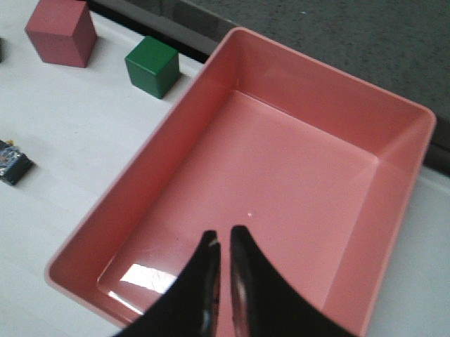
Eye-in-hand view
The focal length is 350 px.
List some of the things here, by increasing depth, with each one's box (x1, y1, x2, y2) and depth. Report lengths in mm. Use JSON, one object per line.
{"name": "green cube", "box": [125, 37, 180, 98], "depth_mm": 420}
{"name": "red cube", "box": [25, 0, 97, 67], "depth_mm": 421}
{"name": "red plastic bin", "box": [49, 28, 435, 336], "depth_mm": 430}

